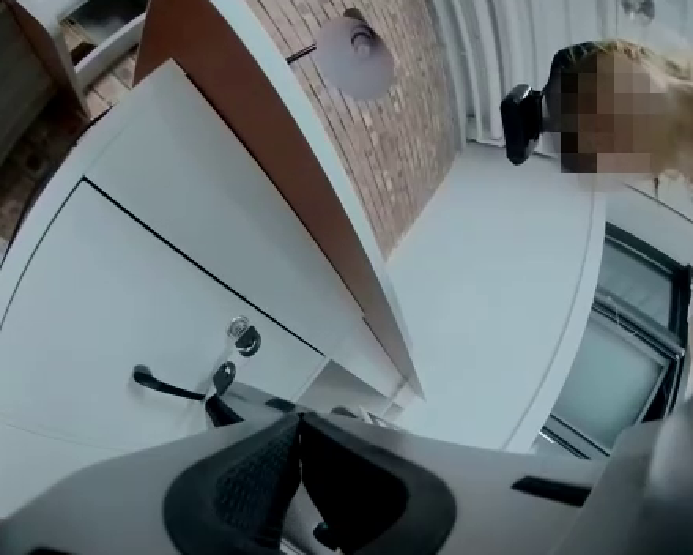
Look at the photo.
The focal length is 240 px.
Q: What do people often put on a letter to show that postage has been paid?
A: A stamp
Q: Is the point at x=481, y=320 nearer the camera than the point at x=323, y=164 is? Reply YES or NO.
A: NO
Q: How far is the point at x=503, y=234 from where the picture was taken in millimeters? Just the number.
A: 1365
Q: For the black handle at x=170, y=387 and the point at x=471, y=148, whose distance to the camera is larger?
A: point at x=471, y=148
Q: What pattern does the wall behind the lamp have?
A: Rows of bricks
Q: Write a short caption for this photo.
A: A gripper reaches toward a lock on a white panel while a person wearing a head-mounted device stands nearby.
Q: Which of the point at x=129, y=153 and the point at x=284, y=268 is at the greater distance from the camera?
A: point at x=284, y=268
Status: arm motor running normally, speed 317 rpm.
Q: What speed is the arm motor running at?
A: The arm motor is running at 317 rpm.
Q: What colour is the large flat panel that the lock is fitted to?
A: The panel is white.
